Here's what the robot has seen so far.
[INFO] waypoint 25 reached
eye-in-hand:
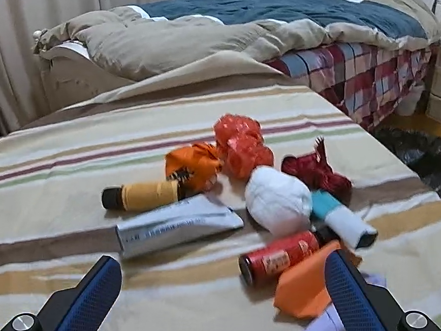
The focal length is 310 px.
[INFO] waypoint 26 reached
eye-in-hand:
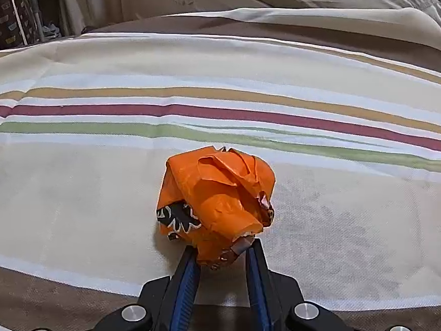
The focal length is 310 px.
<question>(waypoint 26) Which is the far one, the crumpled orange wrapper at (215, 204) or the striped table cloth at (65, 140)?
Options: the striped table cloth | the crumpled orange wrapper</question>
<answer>the striped table cloth</answer>
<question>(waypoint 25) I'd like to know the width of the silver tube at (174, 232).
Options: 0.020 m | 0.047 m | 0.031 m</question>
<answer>0.031 m</answer>
